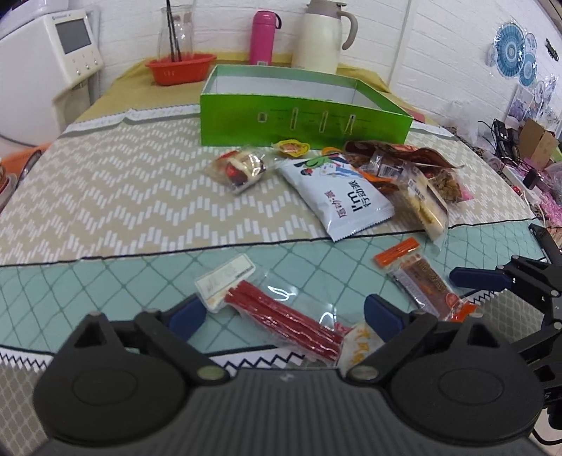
Operator: Tell which is farther away: the cream jug at (323, 35) or pixel (416, 58).
1: the cream jug at (323, 35) 2: pixel (416, 58)
Robot: 2: pixel (416, 58)
Operator: Which is farther out, the green box at (301, 119) or the pink bottle at (263, 35)?
1: the pink bottle 2: the green box
Robot: 1: the pink bottle
Operator: How much distance separates the camera from the white pouch at (344, 200)?
1: 42.4 cm 2: 22.6 cm
Robot: 2: 22.6 cm
